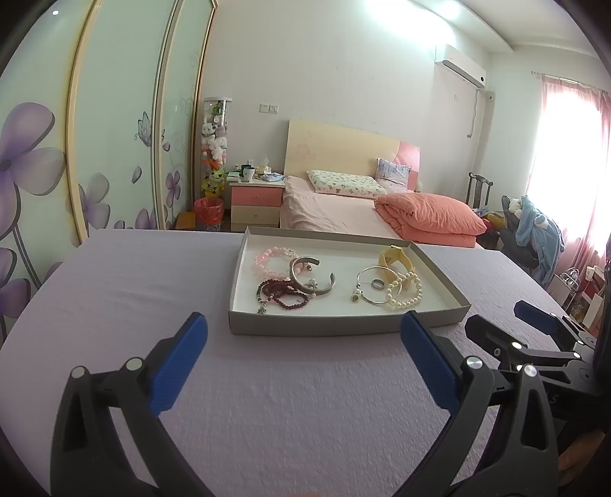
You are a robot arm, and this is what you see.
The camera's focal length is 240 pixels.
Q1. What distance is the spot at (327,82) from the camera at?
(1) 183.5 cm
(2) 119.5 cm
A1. 1

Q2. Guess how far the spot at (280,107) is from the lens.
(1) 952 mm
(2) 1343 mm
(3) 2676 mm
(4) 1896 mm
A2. 4

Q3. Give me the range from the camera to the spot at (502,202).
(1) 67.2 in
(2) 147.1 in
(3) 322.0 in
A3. 1

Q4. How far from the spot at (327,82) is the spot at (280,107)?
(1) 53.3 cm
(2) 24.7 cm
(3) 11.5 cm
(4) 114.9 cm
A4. 1

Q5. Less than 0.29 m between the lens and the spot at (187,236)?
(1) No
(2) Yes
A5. 1

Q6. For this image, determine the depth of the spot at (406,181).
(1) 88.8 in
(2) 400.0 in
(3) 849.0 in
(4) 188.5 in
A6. 1

